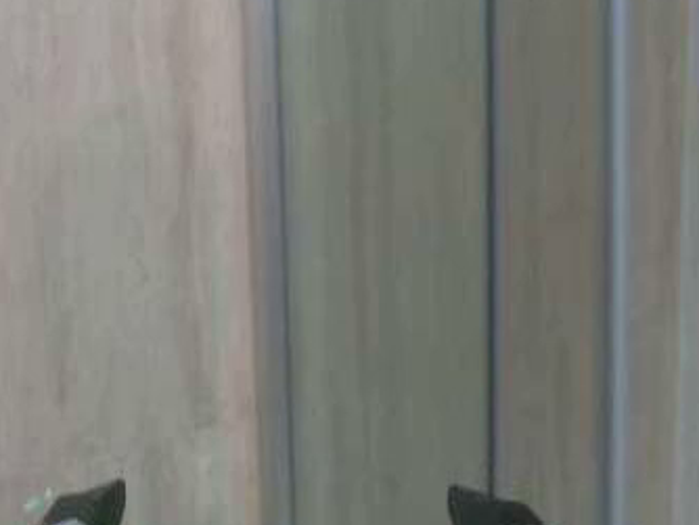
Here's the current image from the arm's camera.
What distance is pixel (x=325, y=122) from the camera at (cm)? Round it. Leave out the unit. 94
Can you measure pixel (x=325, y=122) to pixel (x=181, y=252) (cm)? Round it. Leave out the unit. 24
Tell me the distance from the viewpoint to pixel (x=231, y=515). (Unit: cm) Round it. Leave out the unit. 91
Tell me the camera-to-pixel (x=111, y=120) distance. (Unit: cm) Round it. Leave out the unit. 79
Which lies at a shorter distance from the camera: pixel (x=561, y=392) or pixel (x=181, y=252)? pixel (x=181, y=252)
